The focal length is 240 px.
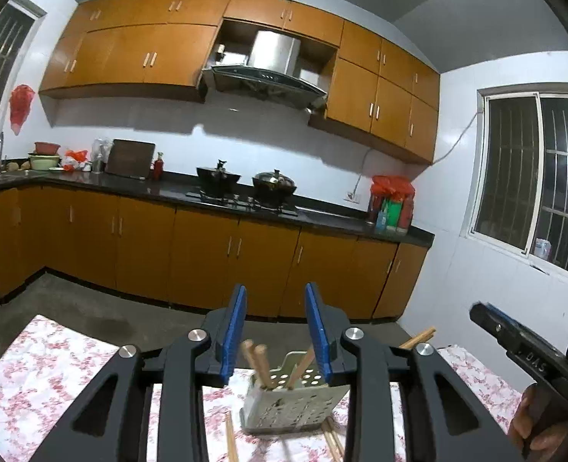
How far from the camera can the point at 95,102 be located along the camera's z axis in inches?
54.07

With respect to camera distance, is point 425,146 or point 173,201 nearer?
point 173,201

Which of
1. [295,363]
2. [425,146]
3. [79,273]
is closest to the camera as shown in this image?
[295,363]

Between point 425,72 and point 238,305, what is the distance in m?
2.51

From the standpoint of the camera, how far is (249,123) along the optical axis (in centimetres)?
175.7

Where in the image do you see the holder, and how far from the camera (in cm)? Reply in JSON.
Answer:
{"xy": [288, 406], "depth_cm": 24.4}

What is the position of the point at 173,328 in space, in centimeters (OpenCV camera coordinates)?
(-68.0, 60.2, 125.5)

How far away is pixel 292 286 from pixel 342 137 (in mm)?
1348

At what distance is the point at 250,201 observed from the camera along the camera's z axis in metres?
1.53

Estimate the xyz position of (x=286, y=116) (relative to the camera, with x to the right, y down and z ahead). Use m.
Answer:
(0.025, -0.950, 1.805)

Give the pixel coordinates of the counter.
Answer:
(46, 383)

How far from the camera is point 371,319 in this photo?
6.025ft

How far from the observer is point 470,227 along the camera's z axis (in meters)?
1.42

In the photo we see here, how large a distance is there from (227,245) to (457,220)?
5.635ft

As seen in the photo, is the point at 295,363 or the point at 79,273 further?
the point at 79,273

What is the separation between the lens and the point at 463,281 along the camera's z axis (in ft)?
4.38

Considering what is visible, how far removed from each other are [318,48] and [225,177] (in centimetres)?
128.7

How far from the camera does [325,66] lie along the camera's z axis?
5.275ft

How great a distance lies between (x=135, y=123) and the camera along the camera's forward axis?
1.53 m
